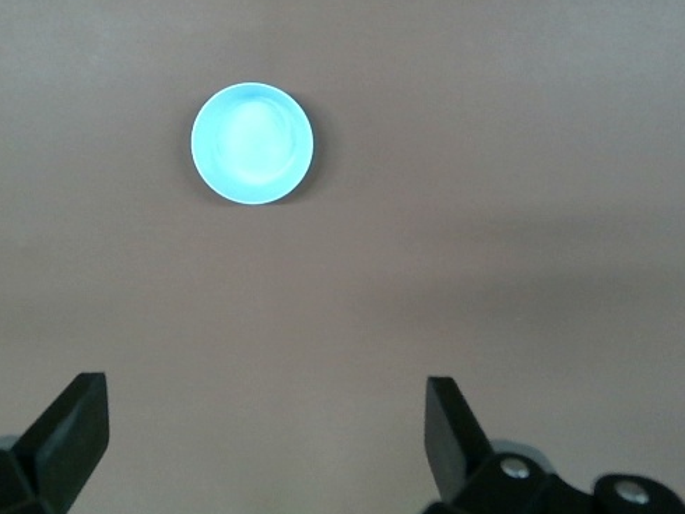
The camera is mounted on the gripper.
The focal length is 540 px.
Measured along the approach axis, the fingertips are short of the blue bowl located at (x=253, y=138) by 41.7 cm.
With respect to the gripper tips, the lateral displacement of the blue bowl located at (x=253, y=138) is 4.3 cm to the left.
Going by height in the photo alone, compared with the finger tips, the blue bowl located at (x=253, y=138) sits higher.
